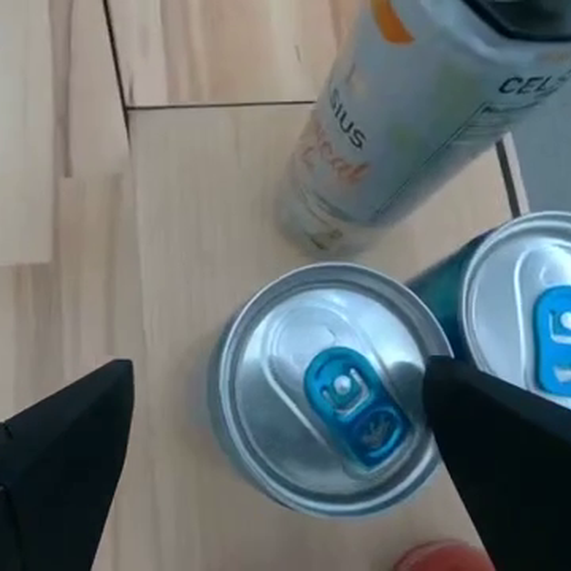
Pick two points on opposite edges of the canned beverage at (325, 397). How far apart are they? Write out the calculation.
Actual size ≈ 5.5 cm
Opposite edges: (314, 512), (340, 263)
Apparent size = √((340 - 314)² + (512 - 263)²) = 250 px
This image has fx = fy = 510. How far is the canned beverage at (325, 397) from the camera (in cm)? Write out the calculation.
Depth = focal length · actual size / apparent size = 510 · 5.5 / 250 = 11.2 cm
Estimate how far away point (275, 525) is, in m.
0.23
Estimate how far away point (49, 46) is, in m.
0.32
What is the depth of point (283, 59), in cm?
33.0
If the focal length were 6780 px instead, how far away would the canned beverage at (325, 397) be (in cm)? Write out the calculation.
Depth = focal length · actual size / apparent size = 6780 · 5.5 / 250 = 149.2 cm
